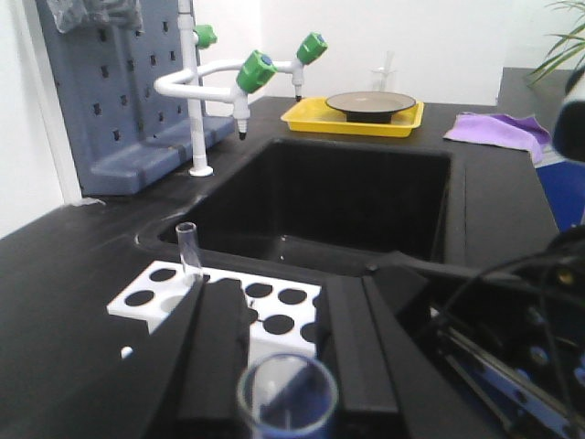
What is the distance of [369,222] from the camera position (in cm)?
97.3

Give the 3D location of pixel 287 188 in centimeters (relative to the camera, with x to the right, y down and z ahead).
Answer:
(1.2, -2.8, 103.4)

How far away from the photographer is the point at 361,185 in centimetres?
95.7

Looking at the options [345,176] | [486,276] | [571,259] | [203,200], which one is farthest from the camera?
[345,176]

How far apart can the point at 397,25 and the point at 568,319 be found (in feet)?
3.711

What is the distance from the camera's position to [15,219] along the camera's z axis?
0.665m

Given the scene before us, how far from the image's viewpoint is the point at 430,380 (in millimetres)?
81

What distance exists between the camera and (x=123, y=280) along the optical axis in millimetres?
549

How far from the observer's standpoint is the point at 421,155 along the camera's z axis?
89.0 cm

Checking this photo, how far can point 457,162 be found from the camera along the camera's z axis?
0.850m

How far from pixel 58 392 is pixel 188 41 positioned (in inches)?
21.96

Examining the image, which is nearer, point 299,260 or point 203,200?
point 203,200

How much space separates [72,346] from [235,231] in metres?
0.452

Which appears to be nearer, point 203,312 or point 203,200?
point 203,312

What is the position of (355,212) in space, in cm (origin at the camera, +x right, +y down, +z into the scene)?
(15.9, 2.5, 98.0)

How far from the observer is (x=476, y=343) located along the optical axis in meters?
0.247

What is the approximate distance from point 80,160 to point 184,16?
288mm

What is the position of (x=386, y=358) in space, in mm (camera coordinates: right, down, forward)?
(20, 30, 87)

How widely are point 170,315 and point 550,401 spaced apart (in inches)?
7.59

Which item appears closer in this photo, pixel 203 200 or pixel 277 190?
pixel 203 200

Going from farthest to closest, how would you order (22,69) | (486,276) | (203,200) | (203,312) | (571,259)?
(203,200) > (22,69) > (486,276) > (571,259) > (203,312)

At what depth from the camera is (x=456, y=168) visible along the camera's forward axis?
0.827 metres

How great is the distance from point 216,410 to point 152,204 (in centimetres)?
68.9
